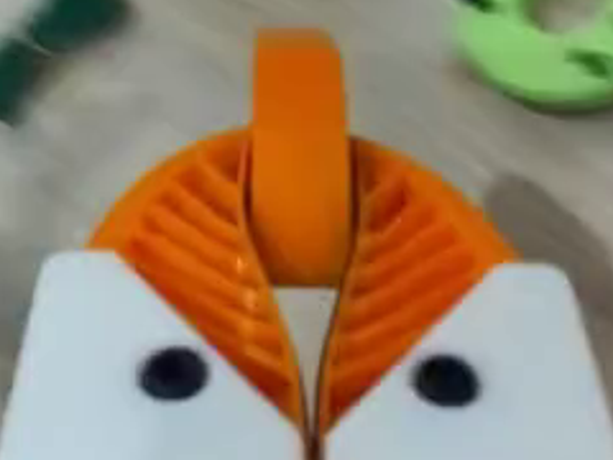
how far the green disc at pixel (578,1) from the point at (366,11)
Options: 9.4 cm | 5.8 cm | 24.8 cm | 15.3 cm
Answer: 9.4 cm
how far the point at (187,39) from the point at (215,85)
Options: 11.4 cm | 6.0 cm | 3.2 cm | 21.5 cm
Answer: 3.2 cm
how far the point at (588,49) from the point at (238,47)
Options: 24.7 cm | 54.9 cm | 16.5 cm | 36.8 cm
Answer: 16.5 cm
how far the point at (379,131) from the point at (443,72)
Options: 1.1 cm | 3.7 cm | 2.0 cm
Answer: 3.7 cm
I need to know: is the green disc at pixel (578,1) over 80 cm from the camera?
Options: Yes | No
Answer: No
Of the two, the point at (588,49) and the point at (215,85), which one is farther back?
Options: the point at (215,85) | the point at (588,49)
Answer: the point at (215,85)
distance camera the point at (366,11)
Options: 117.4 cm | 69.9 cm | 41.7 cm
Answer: 41.7 cm
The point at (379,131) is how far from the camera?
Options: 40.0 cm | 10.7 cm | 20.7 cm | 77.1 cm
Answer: 40.0 cm
